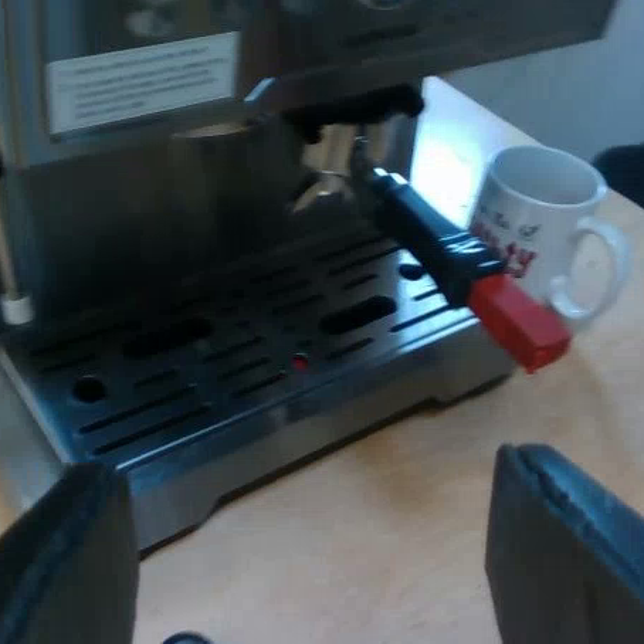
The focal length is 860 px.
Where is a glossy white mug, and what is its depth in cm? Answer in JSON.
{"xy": [552, 219], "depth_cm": 57.1}
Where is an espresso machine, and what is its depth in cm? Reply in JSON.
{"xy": [152, 292], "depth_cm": 51.2}
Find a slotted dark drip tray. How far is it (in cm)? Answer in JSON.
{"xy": [124, 387], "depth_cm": 45.1}
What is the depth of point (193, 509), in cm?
43.4
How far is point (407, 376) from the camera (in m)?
0.50
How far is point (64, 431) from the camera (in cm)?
42.5
